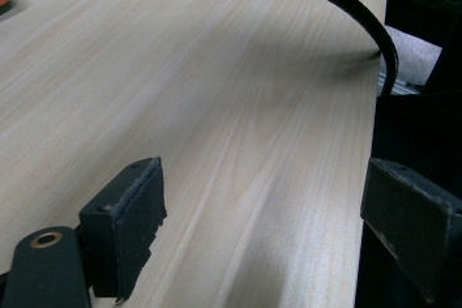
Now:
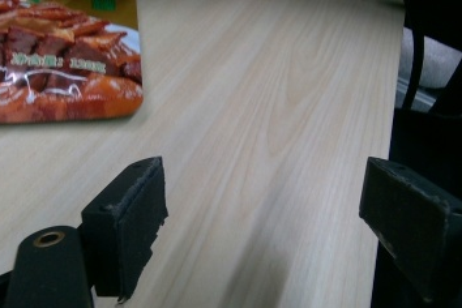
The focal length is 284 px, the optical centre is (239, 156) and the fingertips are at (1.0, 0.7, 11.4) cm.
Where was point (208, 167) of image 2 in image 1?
[200, 155]
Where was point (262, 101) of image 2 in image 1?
[251, 92]
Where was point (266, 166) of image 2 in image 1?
[256, 153]
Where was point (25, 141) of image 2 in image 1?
[25, 135]
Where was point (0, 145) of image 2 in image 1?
[3, 139]
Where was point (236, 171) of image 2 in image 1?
[228, 158]
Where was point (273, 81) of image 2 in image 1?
[261, 74]
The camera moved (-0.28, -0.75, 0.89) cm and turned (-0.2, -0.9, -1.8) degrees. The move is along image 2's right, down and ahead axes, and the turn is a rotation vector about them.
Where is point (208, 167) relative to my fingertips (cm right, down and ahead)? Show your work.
Same point in image 1: (200, 155)
Lens distortion: small
Corrected for the turn = (200, 155) rotated by (0.2, 0.9, 1.8) degrees = (205, 153)
Disparity in y = 153 - 167 = -14 px
Pixels from centre = 153 - 156 = -3 px
Depth = (focal length * move down - pixels from centre * move ahead) / disparity = (284 * (-0.75) - (-3) * 0.89) / (-14) = (-213 - (-2.67)) / (-14) = -210.33 / (-14) = 15.0 cm
Right of the camera = (x - centre x) * depth / focal length = (208 - 239) * 15.0 / 284 = -1.6 cm
Down from the camera = (y - centre y) * depth / focal length = (167 - 156) * 15.0 / 284 = 0.6 cm
Offset = (right, down, depth) - fingertips = (-1.6, 0.6, 15.0) - (1.0, 0.7, 11.4) = (-2.6, -0.1, 3.6) cm
Is that point where the fingertips would close? no
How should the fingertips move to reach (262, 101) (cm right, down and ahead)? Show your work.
Same point in image 1: (251, 92)
Lens distortion: small, but the shift is too small to rely on once the turn is undone
Estimated depth ≈ 18.0 cm
Right of the camera = (x - centre x) * depth / focal length = (262 - 239) * 18.0 / 284 = 1.5 cm
Down from the camera = (y - centre y) * depth / focal length = (101 - 156) * 18.0 / 284 = -3.5 cm
Offset = (right, down, depth) - fingertips = (1.5, -3.5, 18.0) - (1.0, 0.7, 11.4) = (0.5, -4.2, 6.6) cm
Is that point where the fingertips would close? no
